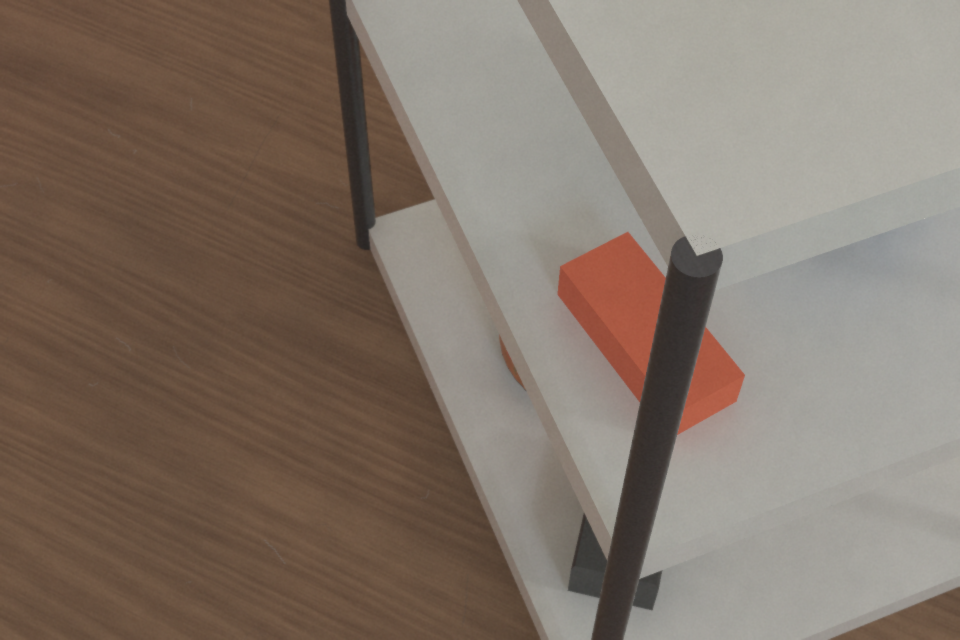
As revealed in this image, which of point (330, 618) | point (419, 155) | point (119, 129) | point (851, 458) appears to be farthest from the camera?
point (119, 129)

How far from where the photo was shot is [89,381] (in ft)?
1.932

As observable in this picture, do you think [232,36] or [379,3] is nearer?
[379,3]

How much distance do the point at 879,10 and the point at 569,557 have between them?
0.289 meters

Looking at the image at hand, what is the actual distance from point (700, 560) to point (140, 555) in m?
0.211

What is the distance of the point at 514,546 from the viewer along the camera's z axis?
0.536 m

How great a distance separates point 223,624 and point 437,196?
18.9 cm

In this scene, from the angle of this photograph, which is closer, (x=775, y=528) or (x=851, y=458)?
(x=851, y=458)

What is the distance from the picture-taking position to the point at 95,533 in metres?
0.554

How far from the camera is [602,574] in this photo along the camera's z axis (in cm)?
50.7

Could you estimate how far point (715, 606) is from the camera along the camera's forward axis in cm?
52.4

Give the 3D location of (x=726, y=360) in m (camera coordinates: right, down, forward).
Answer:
(0.067, 0.011, 0.396)

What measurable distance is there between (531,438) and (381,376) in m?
0.071

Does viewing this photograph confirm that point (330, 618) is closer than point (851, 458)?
No

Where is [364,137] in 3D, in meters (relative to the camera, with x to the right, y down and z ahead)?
(-0.045, -0.071, 0.563)

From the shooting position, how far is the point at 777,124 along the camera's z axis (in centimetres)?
27.5

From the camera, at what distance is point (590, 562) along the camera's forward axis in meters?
0.509

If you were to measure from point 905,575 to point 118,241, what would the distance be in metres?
0.351

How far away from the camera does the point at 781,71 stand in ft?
0.927

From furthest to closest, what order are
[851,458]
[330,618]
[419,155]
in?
1. [330,618]
2. [419,155]
3. [851,458]

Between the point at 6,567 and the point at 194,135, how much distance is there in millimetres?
215

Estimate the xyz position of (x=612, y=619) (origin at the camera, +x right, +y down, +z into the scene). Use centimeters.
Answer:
(3.7, 8.3, 40.1)

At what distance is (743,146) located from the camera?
0.273 m
